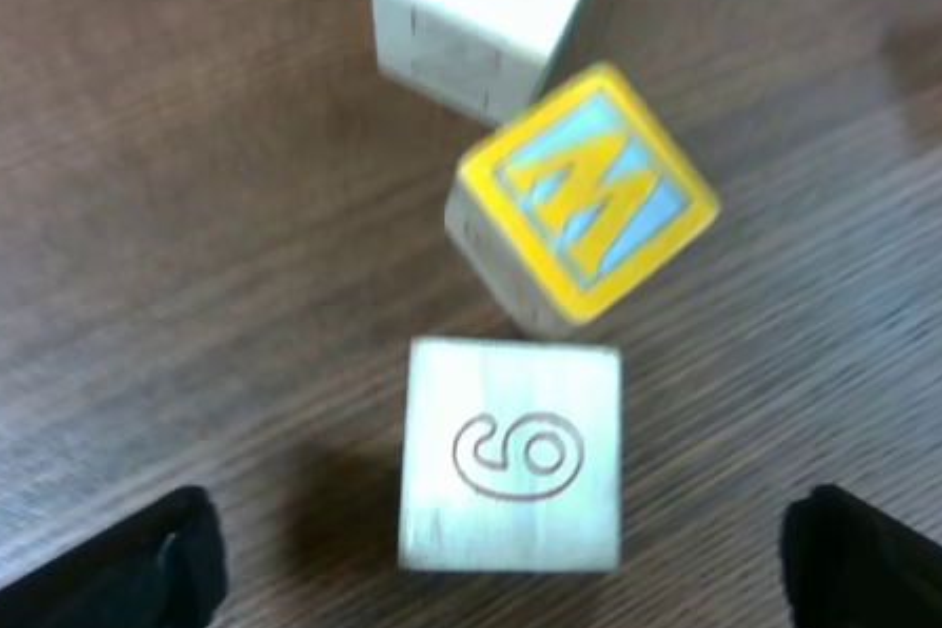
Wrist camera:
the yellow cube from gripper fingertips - 4.7 cm
